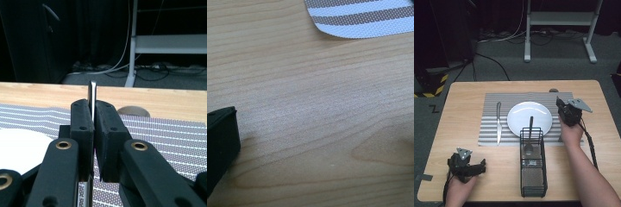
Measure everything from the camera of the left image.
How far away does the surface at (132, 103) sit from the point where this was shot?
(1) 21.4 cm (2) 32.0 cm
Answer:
(2)
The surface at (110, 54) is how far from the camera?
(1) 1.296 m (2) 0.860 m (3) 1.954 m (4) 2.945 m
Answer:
(3)
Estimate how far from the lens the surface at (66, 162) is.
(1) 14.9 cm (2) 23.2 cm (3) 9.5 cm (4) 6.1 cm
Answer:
(4)
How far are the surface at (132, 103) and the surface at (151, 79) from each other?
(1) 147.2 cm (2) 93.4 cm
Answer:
(1)
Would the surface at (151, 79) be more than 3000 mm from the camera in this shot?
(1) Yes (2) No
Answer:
(2)
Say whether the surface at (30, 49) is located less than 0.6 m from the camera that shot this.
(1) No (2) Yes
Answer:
(1)
